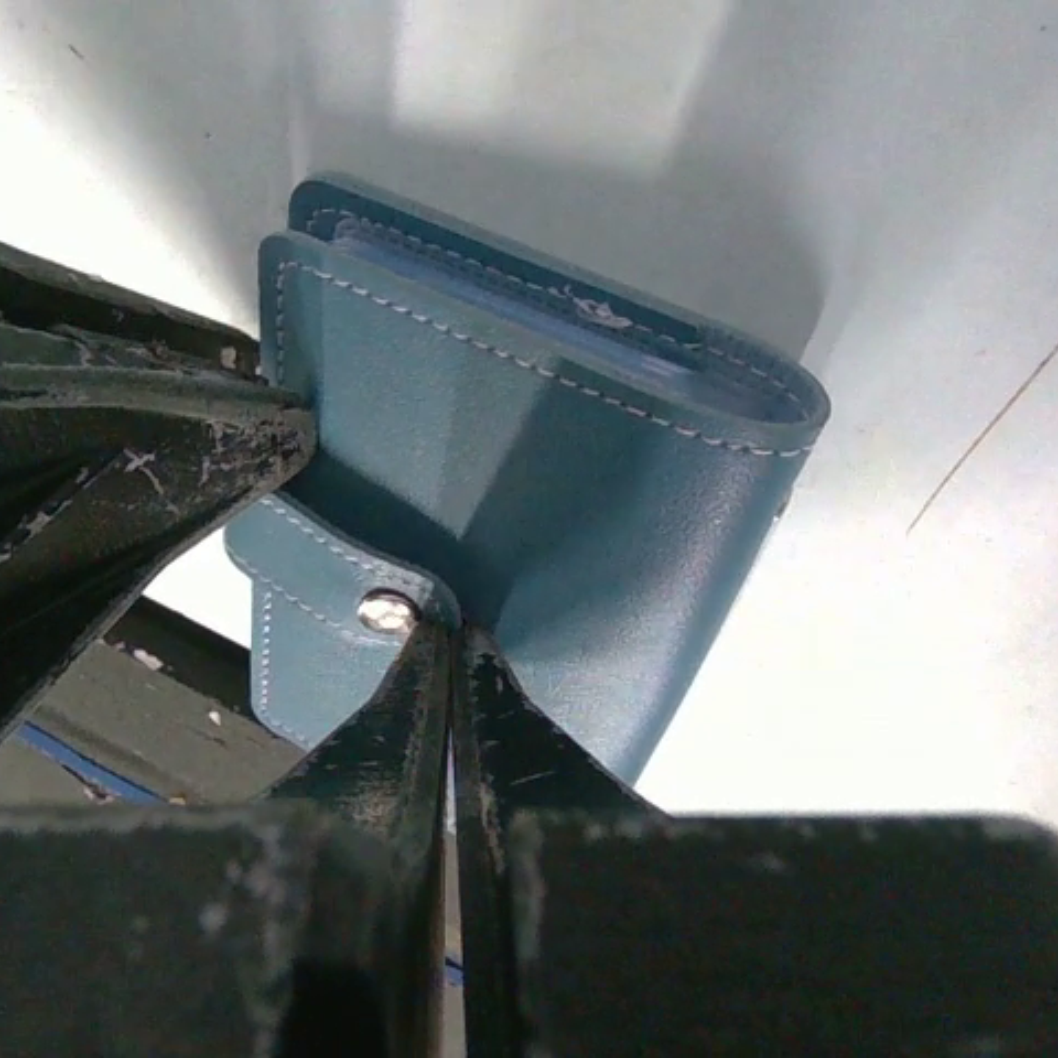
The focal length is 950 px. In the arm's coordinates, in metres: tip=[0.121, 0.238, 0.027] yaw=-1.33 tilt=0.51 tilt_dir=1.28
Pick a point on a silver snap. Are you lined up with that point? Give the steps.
Silver snap: at (386, 611)
Where the gripper would land: (492, 584)
Gap right in the image ≈ -0.009 m
Gap up in the image ≈ 0.004 m
Image right, in the arm's axes = (cos(yaw), sin(yaw)) = (cos(-1.33), sin(-1.33)) = (0.238, -0.971)
Image up, in the arm's axes = (-sin(yaw), cos(yaw)) = (0.971, 0.238)
Move = gap right · image right + gap up · image up = -0.009 · (0.238, -0.971) + 0.004 · (0.971, 0.238) = (0.002, 0.010) m
New position = tip + move = (0.121, 0.238) + (0.002, 0.010) = (0.123, 0.248) m
Length of the move = √(0.002² + 0.010²) = 0.010 m
Lined up (within 0.02 m)? 0.010 < 0.02, so yes
